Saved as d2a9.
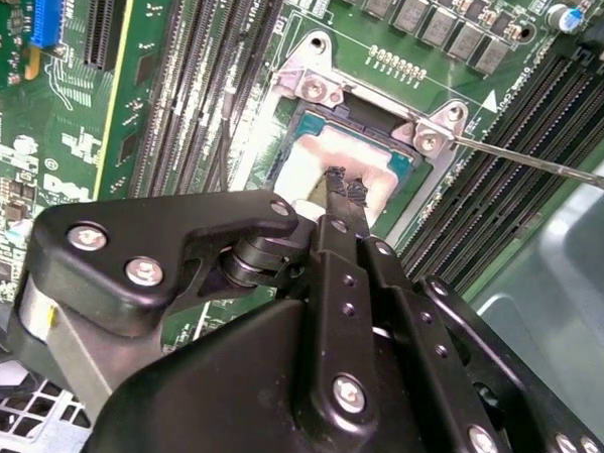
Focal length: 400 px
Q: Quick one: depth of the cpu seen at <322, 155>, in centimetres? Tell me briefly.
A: It's roughly 15.1 cm from the lens.
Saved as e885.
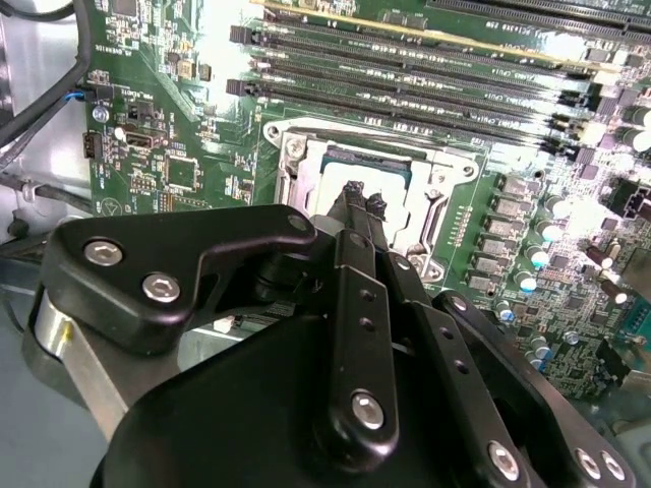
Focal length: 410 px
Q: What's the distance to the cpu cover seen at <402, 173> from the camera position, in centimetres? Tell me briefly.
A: Its depth is about 18.9 cm.
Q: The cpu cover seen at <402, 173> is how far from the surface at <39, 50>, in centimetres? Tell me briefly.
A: Estimated: 19.5 cm.
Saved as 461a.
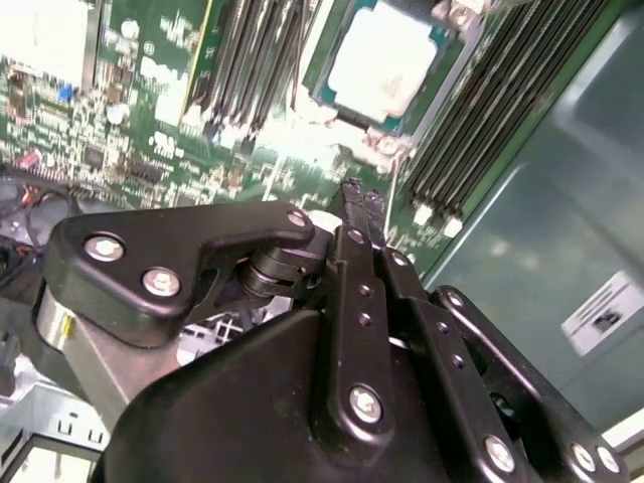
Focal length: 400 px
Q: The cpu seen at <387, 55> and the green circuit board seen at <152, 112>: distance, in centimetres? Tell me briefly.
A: Around 13.0 cm, point to point.
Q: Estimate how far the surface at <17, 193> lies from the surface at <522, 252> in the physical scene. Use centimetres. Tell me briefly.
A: Around 29.0 cm.
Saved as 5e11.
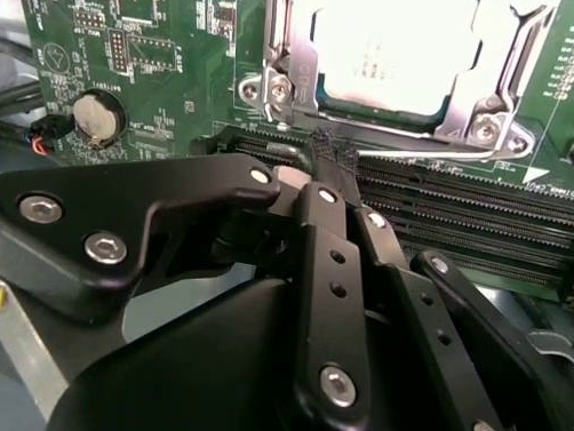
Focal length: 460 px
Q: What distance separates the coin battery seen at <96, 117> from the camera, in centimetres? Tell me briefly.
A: Roughly 18.4 cm.
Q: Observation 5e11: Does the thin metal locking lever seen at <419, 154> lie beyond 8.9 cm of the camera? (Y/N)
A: Y
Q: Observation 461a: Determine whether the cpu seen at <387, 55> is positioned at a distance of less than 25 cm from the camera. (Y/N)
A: Y
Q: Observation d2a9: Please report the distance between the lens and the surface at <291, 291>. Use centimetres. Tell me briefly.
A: The depth is 11.3 cm.
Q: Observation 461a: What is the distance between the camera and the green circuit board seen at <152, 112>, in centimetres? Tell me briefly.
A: 21.9 cm, roughly.
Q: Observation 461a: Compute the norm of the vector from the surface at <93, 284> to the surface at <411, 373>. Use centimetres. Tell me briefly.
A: Approximately 6.4 cm.
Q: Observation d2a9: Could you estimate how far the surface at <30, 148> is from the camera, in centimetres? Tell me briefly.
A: About 16.2 cm from the camera.
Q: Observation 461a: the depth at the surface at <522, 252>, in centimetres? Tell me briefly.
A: The camera is 19.2 cm from the surface at <522, 252>.
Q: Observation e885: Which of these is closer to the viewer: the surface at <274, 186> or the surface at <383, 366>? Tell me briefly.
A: That would be the surface at <383, 366>.
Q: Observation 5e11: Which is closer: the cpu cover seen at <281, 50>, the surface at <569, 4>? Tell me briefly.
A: Should be the surface at <569, 4>.
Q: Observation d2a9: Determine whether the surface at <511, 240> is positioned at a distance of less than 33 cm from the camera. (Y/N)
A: Y
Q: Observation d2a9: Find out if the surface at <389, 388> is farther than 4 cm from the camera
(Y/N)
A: Y
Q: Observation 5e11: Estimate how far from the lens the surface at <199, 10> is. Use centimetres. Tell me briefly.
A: 15.4 cm, roughly.
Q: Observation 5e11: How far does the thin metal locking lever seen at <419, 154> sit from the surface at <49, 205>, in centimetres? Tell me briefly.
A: About 12.1 cm.
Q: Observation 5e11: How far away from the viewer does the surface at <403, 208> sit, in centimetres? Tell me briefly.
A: It's 17.3 cm away.
